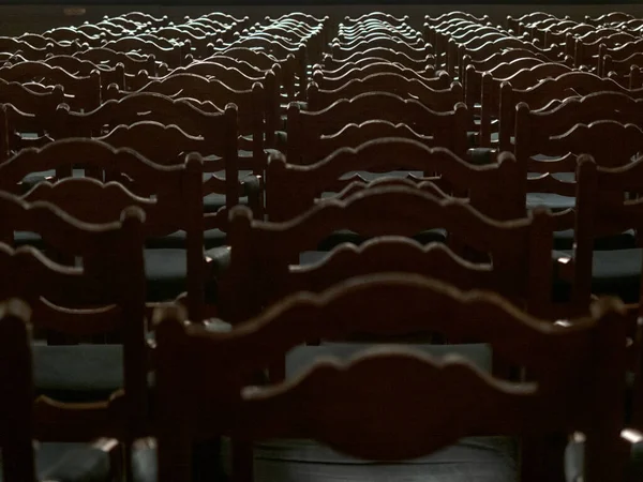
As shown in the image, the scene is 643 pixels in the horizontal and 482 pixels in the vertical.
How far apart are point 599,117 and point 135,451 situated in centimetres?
224

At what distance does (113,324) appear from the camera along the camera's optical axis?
2.30 metres

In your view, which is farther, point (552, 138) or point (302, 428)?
point (552, 138)

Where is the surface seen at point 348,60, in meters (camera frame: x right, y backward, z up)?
(0.14, -5.30, 0.94)

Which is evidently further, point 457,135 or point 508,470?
point 457,135

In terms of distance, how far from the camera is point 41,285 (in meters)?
1.71

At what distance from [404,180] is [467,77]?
2547 millimetres

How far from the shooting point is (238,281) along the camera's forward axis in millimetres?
1690

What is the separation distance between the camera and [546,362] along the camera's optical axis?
1.29 metres

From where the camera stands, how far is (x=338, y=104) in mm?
3332

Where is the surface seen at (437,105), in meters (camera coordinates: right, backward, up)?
(0.44, -3.84, 0.51)

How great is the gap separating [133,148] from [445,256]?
5.67 ft

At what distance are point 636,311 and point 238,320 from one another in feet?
4.89

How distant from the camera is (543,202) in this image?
391 cm

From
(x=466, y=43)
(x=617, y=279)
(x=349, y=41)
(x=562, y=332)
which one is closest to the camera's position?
(x=562, y=332)

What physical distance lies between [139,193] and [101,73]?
74.7 inches

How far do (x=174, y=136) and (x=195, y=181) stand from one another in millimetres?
717

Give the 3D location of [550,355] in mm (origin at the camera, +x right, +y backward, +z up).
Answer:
(289, -1283, -144)

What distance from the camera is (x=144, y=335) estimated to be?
1773 mm

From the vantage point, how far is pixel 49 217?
1954 millimetres

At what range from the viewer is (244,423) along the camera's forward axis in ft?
4.27

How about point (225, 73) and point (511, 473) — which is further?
point (225, 73)

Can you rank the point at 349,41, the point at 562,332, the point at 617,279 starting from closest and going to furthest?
the point at 562,332 < the point at 617,279 < the point at 349,41
